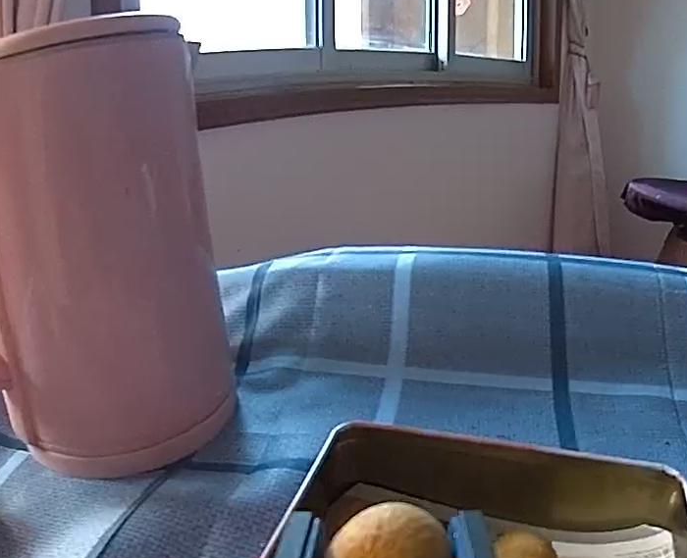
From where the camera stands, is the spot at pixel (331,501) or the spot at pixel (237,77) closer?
Should be the spot at pixel (331,501).

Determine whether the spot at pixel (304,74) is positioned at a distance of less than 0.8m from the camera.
no

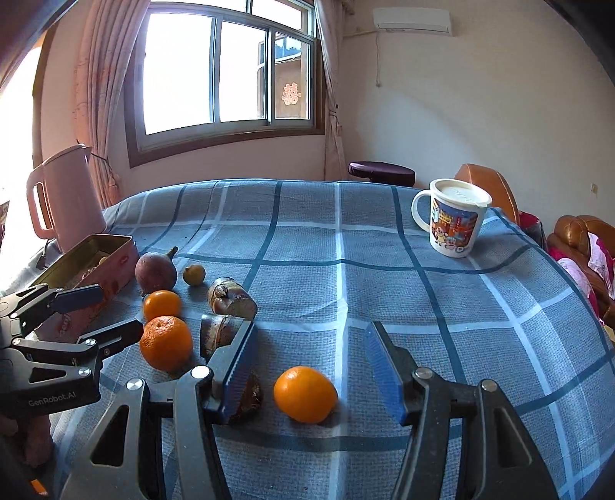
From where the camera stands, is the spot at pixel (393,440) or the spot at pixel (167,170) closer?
Should be the spot at pixel (393,440).

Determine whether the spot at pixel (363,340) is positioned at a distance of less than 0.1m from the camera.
no

